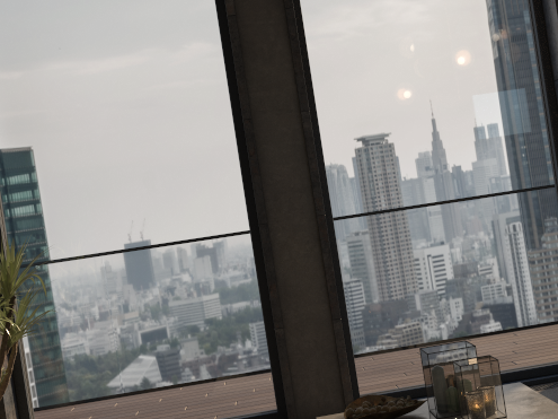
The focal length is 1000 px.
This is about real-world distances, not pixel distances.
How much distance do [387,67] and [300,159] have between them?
84cm

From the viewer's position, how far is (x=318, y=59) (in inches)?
237

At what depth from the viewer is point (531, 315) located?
600 centimetres

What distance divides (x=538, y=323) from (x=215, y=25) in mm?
2664

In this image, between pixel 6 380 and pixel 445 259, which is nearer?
pixel 6 380

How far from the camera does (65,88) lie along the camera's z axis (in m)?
6.00

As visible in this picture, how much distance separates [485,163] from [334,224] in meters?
1.00

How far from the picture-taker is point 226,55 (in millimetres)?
5979

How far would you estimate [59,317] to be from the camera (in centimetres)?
597

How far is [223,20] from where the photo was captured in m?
5.99

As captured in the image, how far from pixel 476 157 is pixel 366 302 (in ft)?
3.64

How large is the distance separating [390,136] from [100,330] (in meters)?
2.07

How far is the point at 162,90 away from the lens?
601 cm

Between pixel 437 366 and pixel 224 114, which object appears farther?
pixel 224 114

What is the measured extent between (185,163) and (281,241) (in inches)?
30.5

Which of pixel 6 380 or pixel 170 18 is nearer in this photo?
pixel 6 380

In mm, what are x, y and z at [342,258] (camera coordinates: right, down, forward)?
(383, 293, 5997)

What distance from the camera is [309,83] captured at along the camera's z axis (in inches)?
235

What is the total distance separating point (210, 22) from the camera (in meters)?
6.03

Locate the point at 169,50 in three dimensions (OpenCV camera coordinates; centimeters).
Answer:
(-64, -94, 602)

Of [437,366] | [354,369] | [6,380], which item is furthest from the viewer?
[354,369]

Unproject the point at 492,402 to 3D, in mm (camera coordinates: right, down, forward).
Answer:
(803, 728, 3690)

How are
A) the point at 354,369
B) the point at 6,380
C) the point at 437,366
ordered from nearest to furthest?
1. the point at 437,366
2. the point at 6,380
3. the point at 354,369
